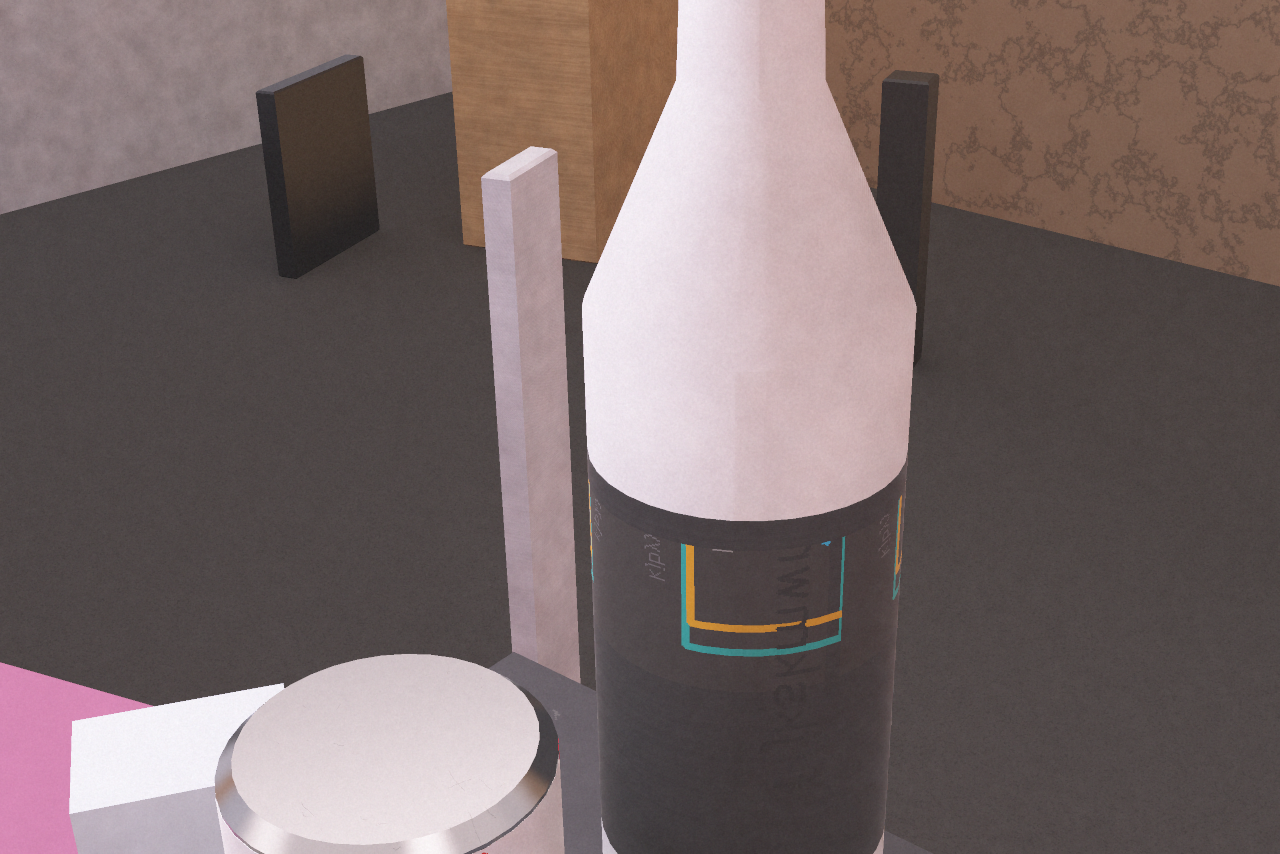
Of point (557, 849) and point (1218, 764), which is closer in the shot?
point (557, 849)

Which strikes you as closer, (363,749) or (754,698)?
(363,749)

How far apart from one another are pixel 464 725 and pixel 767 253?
0.122m

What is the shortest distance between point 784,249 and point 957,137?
3.321 m

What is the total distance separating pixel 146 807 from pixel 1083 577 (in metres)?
1.947

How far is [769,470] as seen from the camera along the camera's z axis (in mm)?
345

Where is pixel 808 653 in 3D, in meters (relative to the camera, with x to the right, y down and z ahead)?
(0.038, 0.052, 0.369)

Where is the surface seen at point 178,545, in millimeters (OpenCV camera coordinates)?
(-669, 172, 2337)

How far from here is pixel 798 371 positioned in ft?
1.101

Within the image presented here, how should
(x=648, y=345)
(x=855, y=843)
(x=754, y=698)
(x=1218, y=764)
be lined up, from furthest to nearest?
(x=1218, y=764), (x=855, y=843), (x=754, y=698), (x=648, y=345)

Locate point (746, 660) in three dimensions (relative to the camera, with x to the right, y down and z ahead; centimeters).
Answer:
(2.4, 5.3, 36.7)

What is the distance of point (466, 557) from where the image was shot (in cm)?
229.1

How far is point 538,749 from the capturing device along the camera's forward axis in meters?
0.345

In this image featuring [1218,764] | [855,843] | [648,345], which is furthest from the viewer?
[1218,764]

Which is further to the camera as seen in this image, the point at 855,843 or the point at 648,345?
the point at 855,843

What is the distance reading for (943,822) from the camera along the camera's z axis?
1.769 m

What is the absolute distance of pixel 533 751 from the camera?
34.5 centimetres

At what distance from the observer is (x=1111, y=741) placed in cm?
189.0

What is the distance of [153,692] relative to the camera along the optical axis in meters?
2.015

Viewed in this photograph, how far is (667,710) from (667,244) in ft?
0.370

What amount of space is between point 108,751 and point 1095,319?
2.787 metres

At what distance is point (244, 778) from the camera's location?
0.338m

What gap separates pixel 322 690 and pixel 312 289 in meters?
2.944
